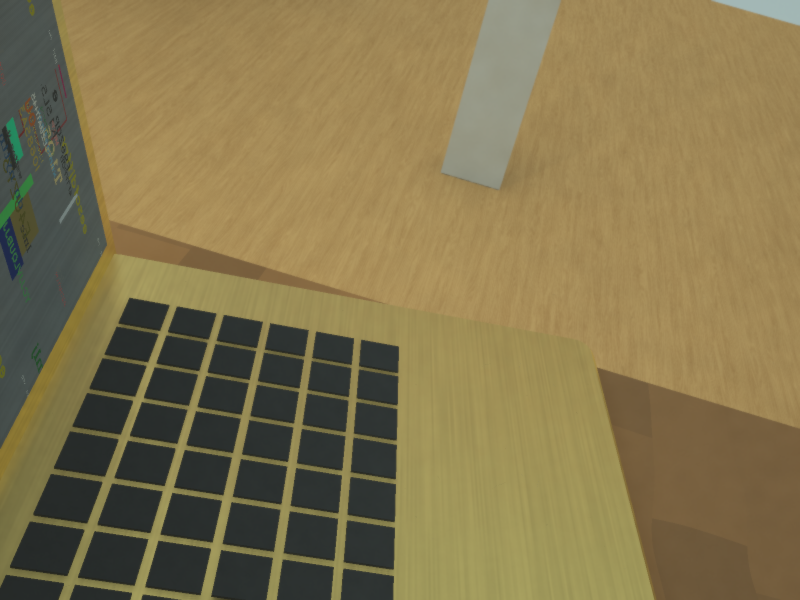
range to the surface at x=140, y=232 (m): 0.42
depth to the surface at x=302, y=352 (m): 0.35
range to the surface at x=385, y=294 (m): 1.62
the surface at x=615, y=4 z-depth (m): 3.58
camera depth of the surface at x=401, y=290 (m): 1.64
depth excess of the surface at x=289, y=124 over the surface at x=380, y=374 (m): 1.73
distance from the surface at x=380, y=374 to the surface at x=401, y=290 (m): 1.29
